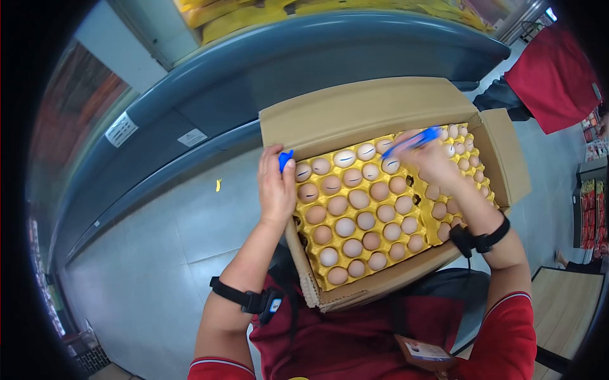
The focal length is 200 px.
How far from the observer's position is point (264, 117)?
1.350 ft

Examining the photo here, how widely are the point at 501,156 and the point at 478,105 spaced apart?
35.3cm

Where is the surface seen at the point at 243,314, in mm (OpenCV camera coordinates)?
(-123, 176, 238)

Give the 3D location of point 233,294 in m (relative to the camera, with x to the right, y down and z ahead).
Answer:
(-0.136, 0.143, 0.243)

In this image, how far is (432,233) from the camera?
43.4 cm

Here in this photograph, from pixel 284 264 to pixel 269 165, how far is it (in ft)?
0.755

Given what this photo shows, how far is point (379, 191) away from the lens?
44.1 centimetres

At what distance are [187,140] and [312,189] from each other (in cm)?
35.2

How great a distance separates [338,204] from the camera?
431 millimetres

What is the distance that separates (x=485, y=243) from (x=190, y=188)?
0.987 meters

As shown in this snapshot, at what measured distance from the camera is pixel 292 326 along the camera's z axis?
36.1 cm

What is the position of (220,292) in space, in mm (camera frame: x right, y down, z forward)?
(-159, 143, 242)

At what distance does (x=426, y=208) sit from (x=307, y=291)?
1.121 ft

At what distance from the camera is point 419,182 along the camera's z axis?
17.63 inches

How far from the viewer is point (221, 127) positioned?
1.406ft

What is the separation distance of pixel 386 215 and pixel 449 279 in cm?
21.6

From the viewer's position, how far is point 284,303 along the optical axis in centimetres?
41.0

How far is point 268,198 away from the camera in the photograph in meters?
0.306
